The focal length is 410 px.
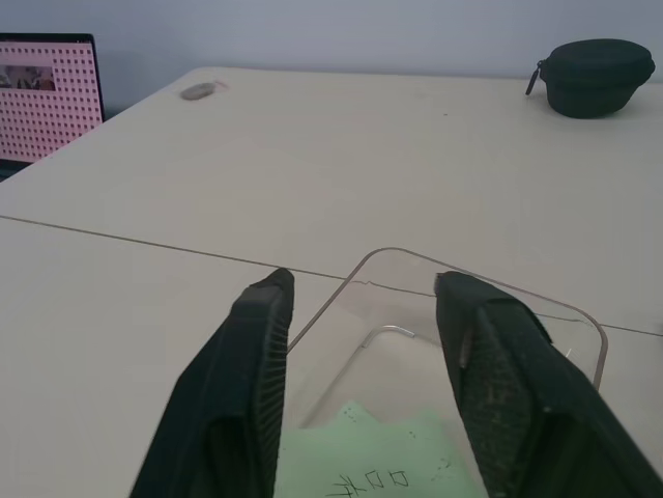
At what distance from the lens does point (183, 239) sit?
1.080ft

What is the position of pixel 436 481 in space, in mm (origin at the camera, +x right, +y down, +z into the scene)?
(45, 98, 173)

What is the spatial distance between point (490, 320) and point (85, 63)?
823 millimetres

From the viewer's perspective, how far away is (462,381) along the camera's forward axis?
8.0 cm

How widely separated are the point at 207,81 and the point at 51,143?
0.361 meters

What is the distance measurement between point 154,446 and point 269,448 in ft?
0.059

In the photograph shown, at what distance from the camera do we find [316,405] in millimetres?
215

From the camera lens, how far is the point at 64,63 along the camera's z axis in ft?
2.255

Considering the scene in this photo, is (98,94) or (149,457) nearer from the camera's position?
(149,457)

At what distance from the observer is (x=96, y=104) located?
707mm

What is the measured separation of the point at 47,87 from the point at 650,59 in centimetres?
89.2

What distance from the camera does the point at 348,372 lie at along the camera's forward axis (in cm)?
23.0

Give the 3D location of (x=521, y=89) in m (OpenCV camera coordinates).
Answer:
(0.245, -0.211, 0.520)

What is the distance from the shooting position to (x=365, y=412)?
20.5cm

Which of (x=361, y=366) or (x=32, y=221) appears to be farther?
(x=32, y=221)

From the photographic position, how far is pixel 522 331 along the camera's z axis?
0.067 m

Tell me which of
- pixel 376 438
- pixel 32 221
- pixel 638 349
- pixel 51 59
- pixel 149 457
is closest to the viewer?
pixel 149 457

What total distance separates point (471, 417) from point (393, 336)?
0.171 metres

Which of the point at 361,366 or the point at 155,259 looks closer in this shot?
the point at 361,366

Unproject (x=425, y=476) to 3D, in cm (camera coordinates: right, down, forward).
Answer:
(4.0, 9.7, 17.4)

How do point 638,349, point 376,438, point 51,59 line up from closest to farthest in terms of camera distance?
point 376,438
point 638,349
point 51,59

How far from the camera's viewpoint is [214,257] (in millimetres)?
316

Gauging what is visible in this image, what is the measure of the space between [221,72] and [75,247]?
1.497 feet
